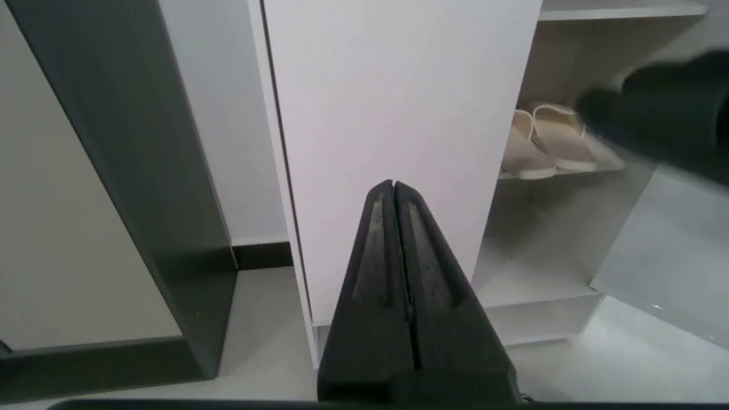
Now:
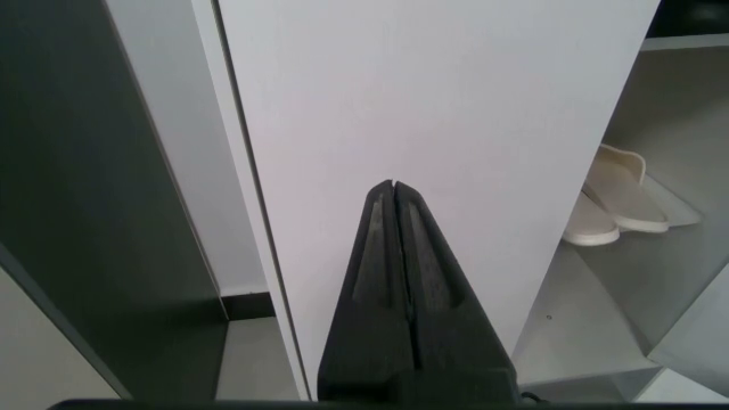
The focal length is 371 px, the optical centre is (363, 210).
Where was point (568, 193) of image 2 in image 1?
[503, 122]
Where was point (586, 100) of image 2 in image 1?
[507, 49]
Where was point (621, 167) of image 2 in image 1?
[567, 126]
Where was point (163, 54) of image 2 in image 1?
[194, 27]
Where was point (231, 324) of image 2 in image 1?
[240, 273]
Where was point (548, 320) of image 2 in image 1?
[511, 260]
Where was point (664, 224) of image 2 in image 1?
[594, 165]
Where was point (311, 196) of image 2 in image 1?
[314, 118]
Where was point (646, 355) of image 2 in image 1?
[588, 284]
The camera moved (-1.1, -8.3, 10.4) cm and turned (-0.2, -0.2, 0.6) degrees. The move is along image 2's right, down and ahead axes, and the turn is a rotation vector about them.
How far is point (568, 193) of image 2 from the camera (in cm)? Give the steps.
Same point in image 1: (503, 122)
Lens distortion: small
Without the rotation = (503, 122) rotated by (0.2, 0.2, -0.6) degrees = (504, 119)
Disparity in y = 119 − 193 = -74 px
Pixels from centre = 119 − 210 = -91 px
Depth = (focal length × move down − pixels from centre × move ahead) ÷ disparity = (371 × (-8.3) − (-91) × 10.4) ÷ (-74) = (-3079.3 − (-946.4)) ÷ (-74) = -2132.9 ÷ (-74) = 28.8 cm
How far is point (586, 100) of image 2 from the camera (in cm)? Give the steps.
Same point in image 1: (507, 49)
Lens distortion: small
Without the rotation = (507, 49) rotated by (0.2, 0.2, -0.6) degrees = (507, 46)
Disparity in x = 507 − 586 = -79 px
Pixels from centre = 507 − 363 = 144 px
Depth = (focal length × move right − pixels from centre × move ahead) ÷ disparity = (371 × (-1.1) − 144 × 10.4) ÷ (-79) = (-408.1 − 1497.6) ÷ (-79) = -1905.7 ÷ (-79) = 24.1 cm
